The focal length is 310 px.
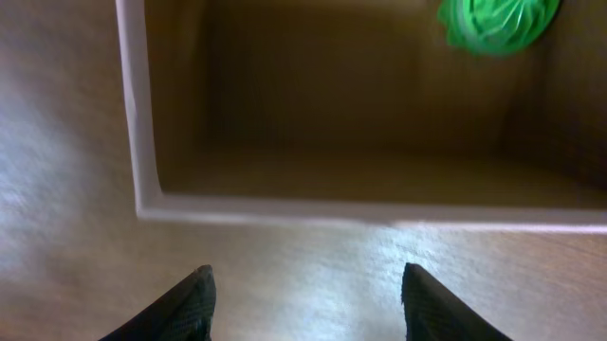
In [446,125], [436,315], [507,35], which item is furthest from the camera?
[446,125]

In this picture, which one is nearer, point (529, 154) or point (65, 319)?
point (529, 154)

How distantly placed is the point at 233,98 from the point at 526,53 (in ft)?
0.570

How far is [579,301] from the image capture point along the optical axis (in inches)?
10.05

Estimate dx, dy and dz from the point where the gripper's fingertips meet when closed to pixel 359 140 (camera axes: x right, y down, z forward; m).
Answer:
(0.036, -0.052, 0.093)

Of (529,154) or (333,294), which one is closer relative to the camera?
(529,154)

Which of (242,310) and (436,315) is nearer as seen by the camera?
(436,315)

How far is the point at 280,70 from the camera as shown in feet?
0.564

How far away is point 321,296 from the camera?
0.744 ft

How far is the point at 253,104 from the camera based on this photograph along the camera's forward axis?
17.7 cm

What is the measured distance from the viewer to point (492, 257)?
0.231m

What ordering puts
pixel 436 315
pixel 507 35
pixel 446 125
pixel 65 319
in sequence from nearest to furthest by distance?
pixel 436 315, pixel 507 35, pixel 446 125, pixel 65 319

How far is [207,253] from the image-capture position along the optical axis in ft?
0.675

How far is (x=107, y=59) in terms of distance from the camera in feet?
0.534

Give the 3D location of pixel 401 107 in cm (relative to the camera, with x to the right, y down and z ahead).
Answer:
(6.1, -3.7, 18.4)

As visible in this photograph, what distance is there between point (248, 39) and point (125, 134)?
0.089 m

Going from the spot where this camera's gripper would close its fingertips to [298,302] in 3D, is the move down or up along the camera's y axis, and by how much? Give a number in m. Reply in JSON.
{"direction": "down", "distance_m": 0.064}

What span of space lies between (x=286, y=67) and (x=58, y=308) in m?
0.222

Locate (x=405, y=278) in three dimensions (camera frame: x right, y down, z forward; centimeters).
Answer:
(3.1, 3.2, 9.0)

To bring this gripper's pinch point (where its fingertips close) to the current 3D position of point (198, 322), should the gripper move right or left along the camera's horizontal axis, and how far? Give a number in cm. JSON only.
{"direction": "left", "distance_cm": 2.7}

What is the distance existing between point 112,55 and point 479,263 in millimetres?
279

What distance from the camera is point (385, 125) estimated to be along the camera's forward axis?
0.614ft

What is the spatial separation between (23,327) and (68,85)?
173 millimetres

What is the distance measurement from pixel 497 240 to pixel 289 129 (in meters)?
0.176

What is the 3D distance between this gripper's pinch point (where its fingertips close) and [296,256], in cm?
12.1

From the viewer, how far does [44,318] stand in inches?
8.24

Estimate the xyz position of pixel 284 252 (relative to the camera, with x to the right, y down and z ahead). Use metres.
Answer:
(-0.011, 0.057, 0.211)
